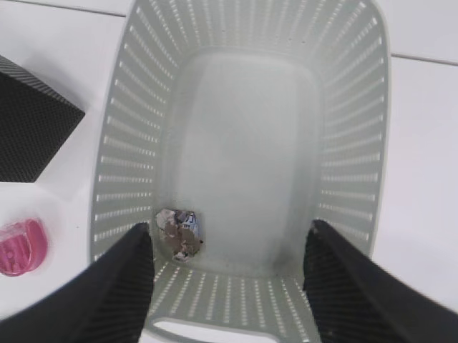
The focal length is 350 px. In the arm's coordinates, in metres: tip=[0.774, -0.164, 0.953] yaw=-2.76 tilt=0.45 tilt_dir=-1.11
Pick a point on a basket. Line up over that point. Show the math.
Basket: pixel (245, 119)
Spot straight below the gripper: (230, 192)
Error right in the image: about 0.012 m
Error up in the image: about 0.060 m
Image right, in the arm's axes = (cos(yaw), sin(yaw)) = (cos(-2.76), sin(-2.76)) = (-0.928, -0.372)
Image up, in the arm's axes = (-sin(yaw), cos(yaw)) = (0.372, -0.928)
Move = error right * image right + error up * image up = 0.012 * (-0.928, -0.372) + 0.060 * (0.372, -0.928) = (0.011, -0.060) m
Goal = tip + move = (0.774, -0.164) + (0.011, -0.060) = (0.785, -0.224) m
Distance to move = sqrt(0.011^2 + (-0.060)^2) = 0.061 m
Lined up already (within 0.02 m)? 0.061 >= 0.02, so no
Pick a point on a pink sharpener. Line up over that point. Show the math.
Pink sharpener: pixel (23, 239)
Spot straight below the gripper: (230, 192)
Error right in the image: about -0.159 m
Error up in the image: about -0.033 m
Image right, in the arm's axes = (cos(yaw), sin(yaw)) = (cos(-2.76), sin(-2.76)) = (-0.928, -0.372)
Image up, in the arm's axes = (-sin(yaw), cos(yaw)) = (0.372, -0.928)
Move = error right * image right + error up * image up = -0.159 * (-0.928, -0.372) + (-0.033) * (0.372, -0.928) = (0.135, 0.090) m
Goal = tip + move = (0.774, -0.164) + (0.135, 0.090) = (0.909, -0.074) m
Distance to move = sqrt(0.135^2 + 0.090^2) = 0.162 m
Lined up already (within 0.02 m)? 0.162 >= 0.02, so no
